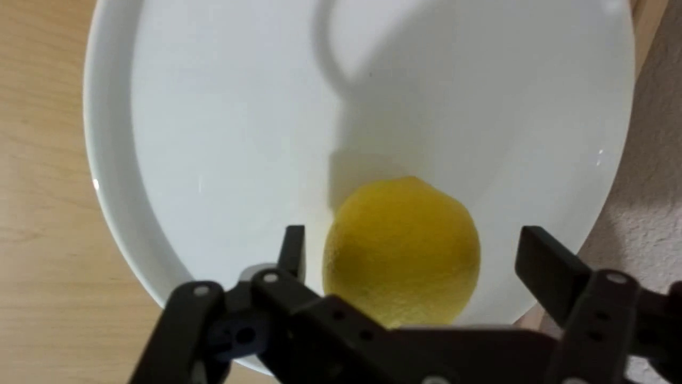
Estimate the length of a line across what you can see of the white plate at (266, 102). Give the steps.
Actual size: about 25.6 cm
Edge pixels: (90, 161), (618, 161)
Size in pixels = 618 - 90 = 528 px
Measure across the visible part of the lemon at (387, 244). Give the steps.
Actual size: about 6.4 cm
Edge pixels: (335, 215), (472, 291)
Size in pixels = sqrt((472 - 335)^2 + (291 - 215)^2) = 157 px
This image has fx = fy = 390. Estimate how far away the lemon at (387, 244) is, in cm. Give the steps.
Distance = focal length * actual size / size in pixels = 390 * 6.4 / 157 = 15.9 cm
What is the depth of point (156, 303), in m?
0.182
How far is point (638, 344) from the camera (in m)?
0.114
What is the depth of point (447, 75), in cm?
18.4
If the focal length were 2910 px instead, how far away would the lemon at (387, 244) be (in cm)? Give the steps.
Distance = focal length * actual size / size in pixels = 2910 * 6.4 / 157 = 118.6 cm
